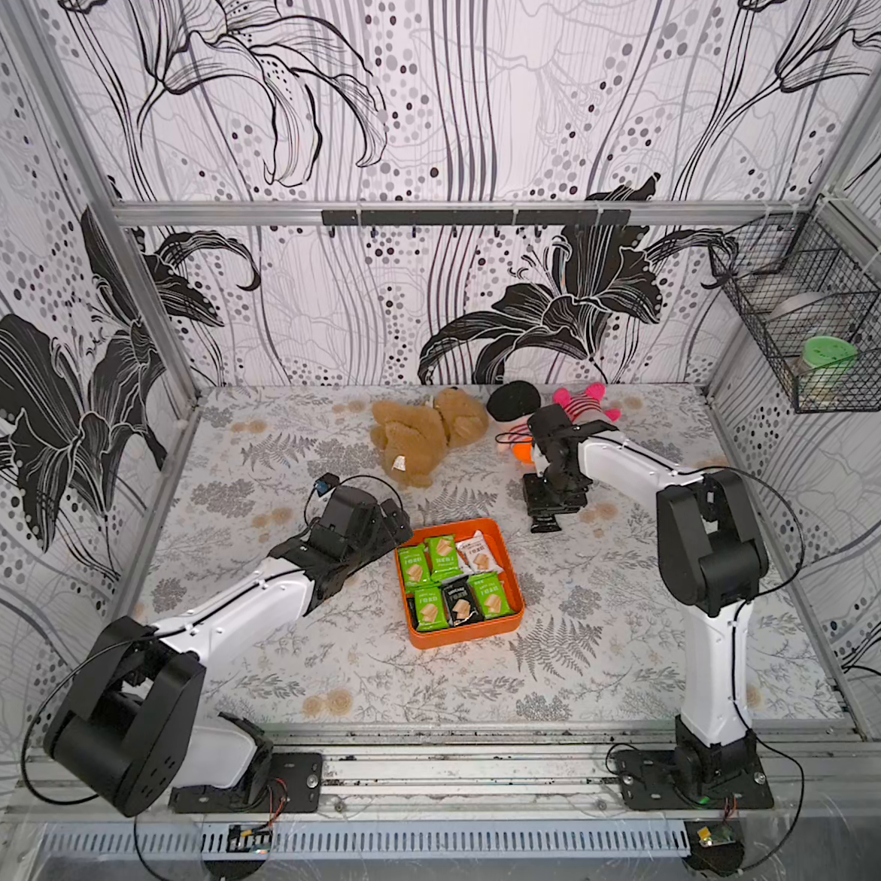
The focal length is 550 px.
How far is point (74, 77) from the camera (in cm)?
79.2
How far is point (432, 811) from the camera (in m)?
0.734
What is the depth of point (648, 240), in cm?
100.9
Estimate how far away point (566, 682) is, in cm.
84.0
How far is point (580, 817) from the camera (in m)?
0.733
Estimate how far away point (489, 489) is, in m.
1.068
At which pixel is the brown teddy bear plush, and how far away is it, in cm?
(415, 441), 101.3 cm
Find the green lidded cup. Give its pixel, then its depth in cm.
(823, 382), 83.3 cm
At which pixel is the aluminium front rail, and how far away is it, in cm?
(456, 768), 76.4 cm
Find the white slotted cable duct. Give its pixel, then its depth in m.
(139, 841), 0.718 m
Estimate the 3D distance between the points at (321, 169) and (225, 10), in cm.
23.2
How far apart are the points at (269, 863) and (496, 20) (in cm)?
114.9
